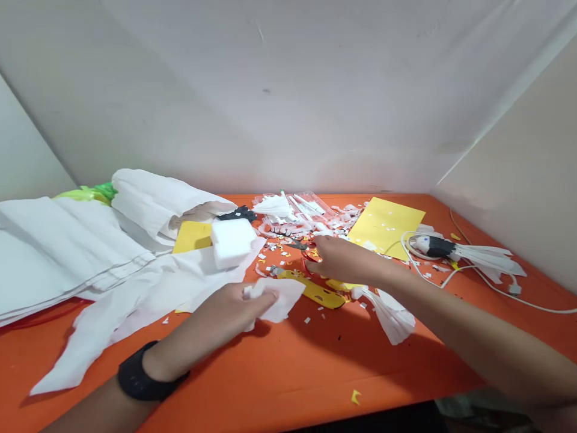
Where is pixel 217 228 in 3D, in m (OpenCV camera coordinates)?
(-0.138, 0.031, 0.387)

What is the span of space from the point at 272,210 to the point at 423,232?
406 millimetres

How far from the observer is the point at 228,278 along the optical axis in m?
0.357

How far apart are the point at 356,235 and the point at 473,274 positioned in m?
0.263

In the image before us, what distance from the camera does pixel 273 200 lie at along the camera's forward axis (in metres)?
0.528

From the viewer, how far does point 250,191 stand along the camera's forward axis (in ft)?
2.087

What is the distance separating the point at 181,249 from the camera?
39.4cm

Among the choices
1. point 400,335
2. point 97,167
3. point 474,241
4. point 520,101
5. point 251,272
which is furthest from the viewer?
point 520,101

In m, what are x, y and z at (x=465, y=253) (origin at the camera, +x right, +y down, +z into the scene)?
(0.385, 0.106, 0.375)

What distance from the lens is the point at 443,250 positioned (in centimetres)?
37.7

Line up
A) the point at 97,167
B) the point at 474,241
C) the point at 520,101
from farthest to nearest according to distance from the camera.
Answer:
the point at 520,101, the point at 97,167, the point at 474,241

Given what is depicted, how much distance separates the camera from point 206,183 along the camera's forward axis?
588 millimetres

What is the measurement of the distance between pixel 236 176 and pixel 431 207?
64.2 cm

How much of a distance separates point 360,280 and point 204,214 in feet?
1.267

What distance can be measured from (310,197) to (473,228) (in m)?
0.491

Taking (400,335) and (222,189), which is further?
(222,189)

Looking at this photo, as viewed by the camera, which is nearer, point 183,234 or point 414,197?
point 183,234

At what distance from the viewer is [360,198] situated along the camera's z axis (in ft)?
2.289

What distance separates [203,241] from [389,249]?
416 millimetres

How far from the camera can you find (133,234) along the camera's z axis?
40.4 cm

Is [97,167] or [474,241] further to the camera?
[97,167]

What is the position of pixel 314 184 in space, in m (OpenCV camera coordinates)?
(0.090, -0.143, 0.632)

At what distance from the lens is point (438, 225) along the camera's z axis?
0.516 metres
